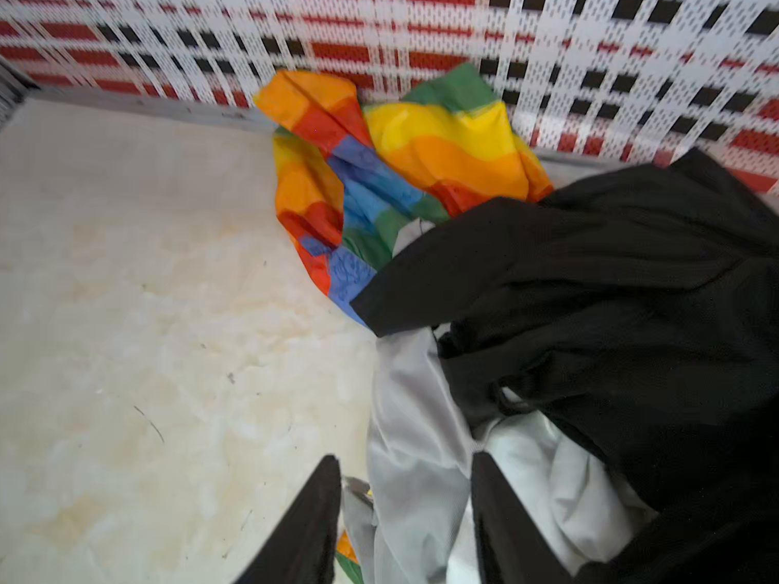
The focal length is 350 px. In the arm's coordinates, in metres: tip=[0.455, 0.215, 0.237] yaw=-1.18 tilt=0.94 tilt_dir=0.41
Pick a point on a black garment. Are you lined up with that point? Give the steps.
Black garment: at (638, 298)
Where the gripper would land if lowered vertically: (414, 472)
Offset right in the image ~ 0.121 m
Offset up in the image ~ 0.076 m
Image right, in the arm's axes = (cos(yaw), sin(yaw)) = (cos(-1.18), sin(-1.18)) = (0.381, -0.925)
Image up, in the arm's axes = (-sin(yaw), cos(yaw)) = (0.925, 0.381)
Move = offset right * image right + offset up * image up = 0.121 * (0.381, -0.925) + 0.076 * (0.925, 0.381) = (0.116, -0.083) m
Goal = tip + move = (0.455, 0.215) + (0.116, -0.083) = (0.571, 0.132) m
Distance to move = sqrt(0.116**2 + (-0.083)**2) = 0.143 m
Lined up (within 0.02 m)? 0.143 >= 0.02, so no
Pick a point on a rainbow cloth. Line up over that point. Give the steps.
Rainbow cloth: at (428, 154)
Where the gripper would land if lowered vertically: (414, 472)
Offset right in the image ~ 0.021 m
Offset up in the image ~ 0.281 m
Image right, in the arm's axes = (cos(yaw), sin(yaw)) = (cos(-1.18), sin(-1.18)) = (0.381, -0.925)
Image up, in the arm's axes = (-sin(yaw), cos(yaw)) = (0.925, 0.381)
Move = offset right * image right + offset up * image up = 0.021 * (0.381, -0.925) + 0.281 * (0.925, 0.381) = (0.268, 0.088) m
Goal = tip + move = (0.455, 0.215) + (0.268, 0.088) = (0.723, 0.303) m
Distance to move = sqrt(0.268**2 + 0.088**2) = 0.282 m
Already lined up (within 0.02 m)? 0.282 >= 0.02, so no
